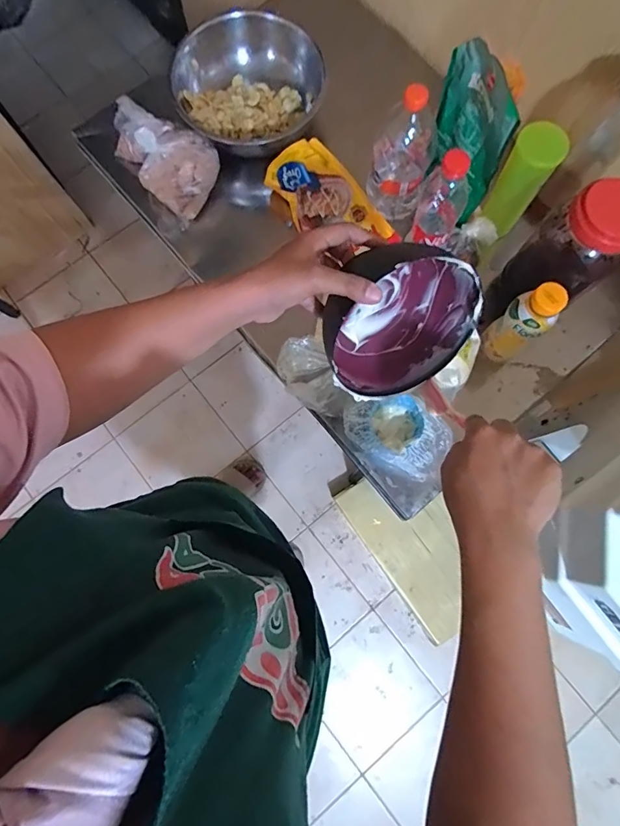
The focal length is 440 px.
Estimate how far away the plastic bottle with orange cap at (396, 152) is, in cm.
67.3
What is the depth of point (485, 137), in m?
0.61
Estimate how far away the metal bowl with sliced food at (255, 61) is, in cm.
76.3
